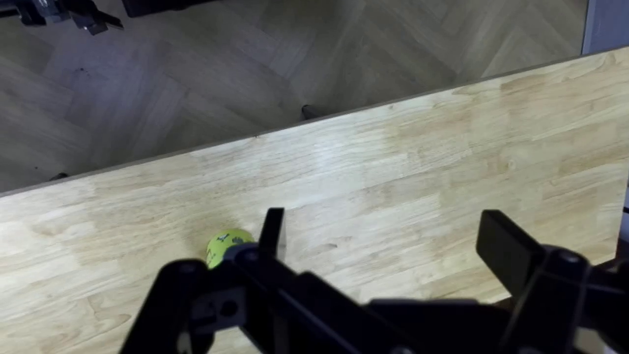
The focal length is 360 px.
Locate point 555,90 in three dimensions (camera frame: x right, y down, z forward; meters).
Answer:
(0.451, -0.167, 0.683)

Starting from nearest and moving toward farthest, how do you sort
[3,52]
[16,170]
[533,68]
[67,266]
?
[67,266] → [533,68] → [3,52] → [16,170]

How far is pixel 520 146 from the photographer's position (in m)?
0.704

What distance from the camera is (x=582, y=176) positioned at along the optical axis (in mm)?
773

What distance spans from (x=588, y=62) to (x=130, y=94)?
135.0 cm

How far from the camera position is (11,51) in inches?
46.57

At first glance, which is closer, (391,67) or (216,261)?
(216,261)

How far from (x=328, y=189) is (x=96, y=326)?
1.458 feet

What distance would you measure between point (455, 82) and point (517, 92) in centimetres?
106.4

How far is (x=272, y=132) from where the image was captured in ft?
1.872

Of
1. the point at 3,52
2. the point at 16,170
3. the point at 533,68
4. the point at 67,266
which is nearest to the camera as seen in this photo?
the point at 67,266

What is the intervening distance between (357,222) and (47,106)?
1.219 m

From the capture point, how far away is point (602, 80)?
706 millimetres

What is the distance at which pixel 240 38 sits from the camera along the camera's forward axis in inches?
53.26

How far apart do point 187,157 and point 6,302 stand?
34.9 centimetres

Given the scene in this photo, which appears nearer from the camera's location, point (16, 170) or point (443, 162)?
point (443, 162)

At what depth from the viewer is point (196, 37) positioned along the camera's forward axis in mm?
1313

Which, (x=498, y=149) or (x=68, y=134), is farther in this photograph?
(x=68, y=134)

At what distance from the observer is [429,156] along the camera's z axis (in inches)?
25.93

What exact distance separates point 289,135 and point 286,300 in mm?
500

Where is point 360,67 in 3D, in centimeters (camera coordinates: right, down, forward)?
(18.4, -46.9, 151.0)

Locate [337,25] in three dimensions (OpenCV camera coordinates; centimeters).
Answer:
(8.5, -61.1, 143.4)

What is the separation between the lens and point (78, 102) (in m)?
1.277
